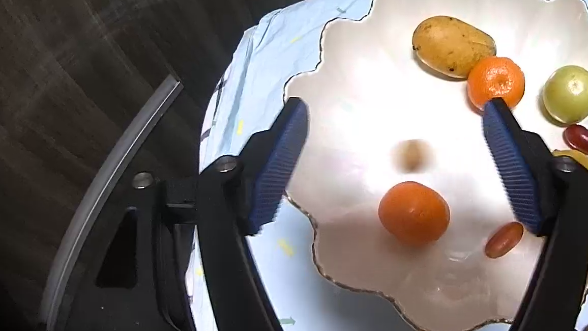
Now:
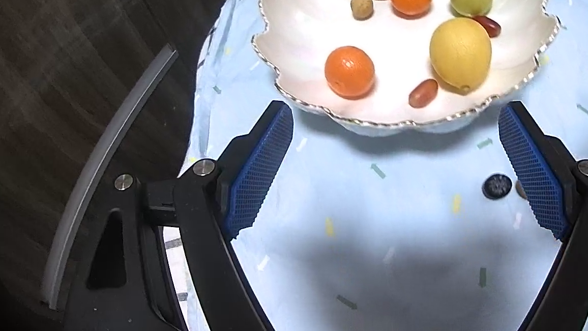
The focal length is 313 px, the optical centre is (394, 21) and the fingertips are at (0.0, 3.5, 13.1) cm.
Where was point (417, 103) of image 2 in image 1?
[495, 254]
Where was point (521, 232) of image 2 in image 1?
out of view
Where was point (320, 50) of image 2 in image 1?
[366, 163]
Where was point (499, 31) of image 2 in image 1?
out of view
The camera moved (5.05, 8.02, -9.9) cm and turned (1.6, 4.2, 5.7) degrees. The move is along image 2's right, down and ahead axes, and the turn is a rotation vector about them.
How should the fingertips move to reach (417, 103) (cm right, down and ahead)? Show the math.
Same point in image 1: (495, 254)
Lens distortion: too large to triangulate
Estimated depth ≈ 25.4 cm
Right of the camera = (x − centre x) × depth / focal length = (417 − 394) × 25.4 / 313 = 1.9 cm
Down from the camera = (y − centre y) × depth / focal length = (103 − 21) × 25.4 / 313 = 6.7 cm
Offset = (right, down, depth) − fingertips = (1.9, 6.7, 25.4) − (0.0, 3.5, 13.1) = (1.9, 3.2, 12.3) cm
Is that point where the fingertips would close? no
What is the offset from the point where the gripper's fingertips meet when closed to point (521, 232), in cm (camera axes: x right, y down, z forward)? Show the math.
Same point in image 1: out of view, so can't triangulate
Estimated depth ≈ 17.4 cm
Right of the camera ≈ 9.1 cm
Down from the camera ≈ 15.1 cm
Offset = (right, down, depth) − fingertips = (9.1, 15.1, 17.4) − (0.0, 3.5, 13.1) = (9.1, 11.6, 4.3) cm
Is that point where the fingertips would close? no
